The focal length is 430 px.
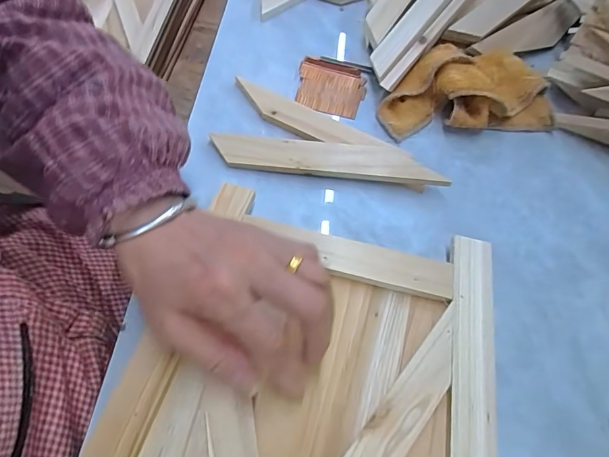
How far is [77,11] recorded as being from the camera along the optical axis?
0.820 ft

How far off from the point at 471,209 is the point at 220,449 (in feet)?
0.85

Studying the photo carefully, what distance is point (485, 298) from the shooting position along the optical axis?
299mm

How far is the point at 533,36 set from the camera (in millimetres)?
450

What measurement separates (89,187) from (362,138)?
226 millimetres

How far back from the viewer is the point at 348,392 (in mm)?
266

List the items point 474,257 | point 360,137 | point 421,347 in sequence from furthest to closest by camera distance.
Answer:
point 360,137, point 474,257, point 421,347

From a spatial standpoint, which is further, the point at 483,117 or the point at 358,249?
the point at 483,117

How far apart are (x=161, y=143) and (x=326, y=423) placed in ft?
0.62

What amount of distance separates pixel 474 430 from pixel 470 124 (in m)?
0.25

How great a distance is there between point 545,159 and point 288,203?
235mm

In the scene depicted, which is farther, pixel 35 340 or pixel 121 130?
pixel 35 340

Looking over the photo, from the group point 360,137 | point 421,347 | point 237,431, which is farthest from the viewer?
point 360,137

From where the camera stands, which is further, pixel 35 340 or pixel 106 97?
pixel 35 340

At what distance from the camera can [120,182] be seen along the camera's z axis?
22.9 cm

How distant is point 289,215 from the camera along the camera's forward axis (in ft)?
1.13

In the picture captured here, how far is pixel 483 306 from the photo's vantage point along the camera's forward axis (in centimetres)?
29.6

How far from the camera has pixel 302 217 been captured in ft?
1.13

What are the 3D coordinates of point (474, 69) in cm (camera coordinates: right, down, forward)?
(15.2, -14.1, 38.1)

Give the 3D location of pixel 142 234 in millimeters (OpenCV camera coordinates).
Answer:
(-87, 3, 230)

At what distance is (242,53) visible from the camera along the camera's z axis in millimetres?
434

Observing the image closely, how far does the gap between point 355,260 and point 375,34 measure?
0.25 m

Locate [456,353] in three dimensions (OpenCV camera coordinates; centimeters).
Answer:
(9.7, 8.0, 27.4)
